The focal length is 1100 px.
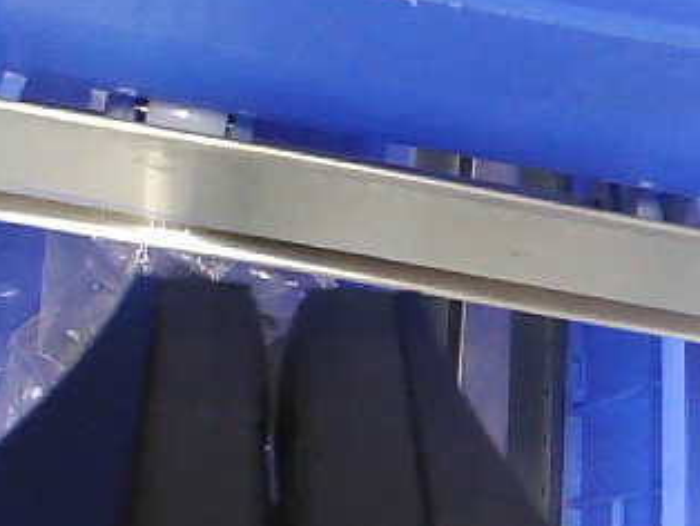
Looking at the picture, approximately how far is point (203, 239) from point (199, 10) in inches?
5.14

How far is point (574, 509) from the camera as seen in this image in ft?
2.770

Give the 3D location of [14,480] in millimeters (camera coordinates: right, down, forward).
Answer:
(-25, 16, 84)

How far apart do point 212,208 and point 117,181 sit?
3.2 centimetres

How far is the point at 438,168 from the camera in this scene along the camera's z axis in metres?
0.319

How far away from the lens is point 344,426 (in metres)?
0.098

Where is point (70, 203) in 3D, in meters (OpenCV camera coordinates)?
(-0.090, -0.019, 0.349)

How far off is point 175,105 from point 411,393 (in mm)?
212

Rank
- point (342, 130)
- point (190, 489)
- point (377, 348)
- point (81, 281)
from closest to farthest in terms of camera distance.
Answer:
point (190, 489)
point (377, 348)
point (342, 130)
point (81, 281)

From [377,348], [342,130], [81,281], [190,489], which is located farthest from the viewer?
[81,281]

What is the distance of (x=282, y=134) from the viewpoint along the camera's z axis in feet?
1.027

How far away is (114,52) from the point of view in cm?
26.9

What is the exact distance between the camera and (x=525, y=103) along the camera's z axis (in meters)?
0.269

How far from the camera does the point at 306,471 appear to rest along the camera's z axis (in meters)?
0.092

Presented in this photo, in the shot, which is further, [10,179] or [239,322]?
[10,179]

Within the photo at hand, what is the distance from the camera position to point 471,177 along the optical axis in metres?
0.318

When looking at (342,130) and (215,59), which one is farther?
(342,130)

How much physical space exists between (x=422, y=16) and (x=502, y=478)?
0.504 ft

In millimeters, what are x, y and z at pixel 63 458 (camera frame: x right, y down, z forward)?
(-22, 15, 87)

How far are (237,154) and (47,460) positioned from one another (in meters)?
0.209

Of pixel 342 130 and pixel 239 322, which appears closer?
pixel 239 322

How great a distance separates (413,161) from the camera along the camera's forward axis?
0.319m

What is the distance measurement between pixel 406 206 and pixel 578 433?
1.862ft
